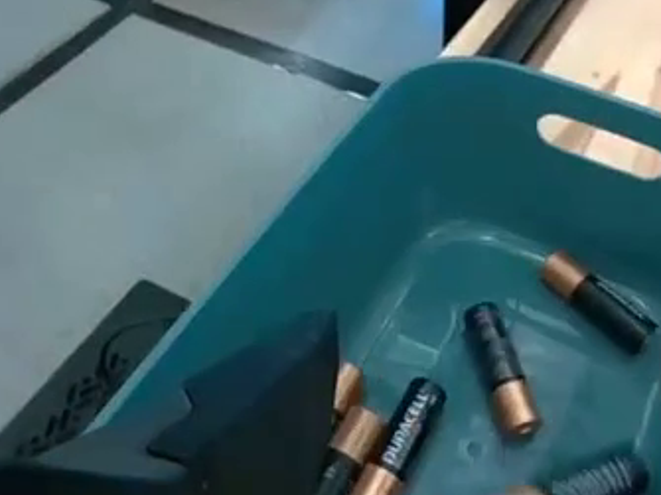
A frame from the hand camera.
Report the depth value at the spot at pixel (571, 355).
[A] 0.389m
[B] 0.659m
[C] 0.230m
C
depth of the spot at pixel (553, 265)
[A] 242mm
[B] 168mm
A
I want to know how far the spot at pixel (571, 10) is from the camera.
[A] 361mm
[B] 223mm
A
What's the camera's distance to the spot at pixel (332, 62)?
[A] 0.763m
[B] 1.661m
B
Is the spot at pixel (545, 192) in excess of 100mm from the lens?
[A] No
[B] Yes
B
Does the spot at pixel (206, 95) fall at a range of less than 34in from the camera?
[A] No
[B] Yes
A
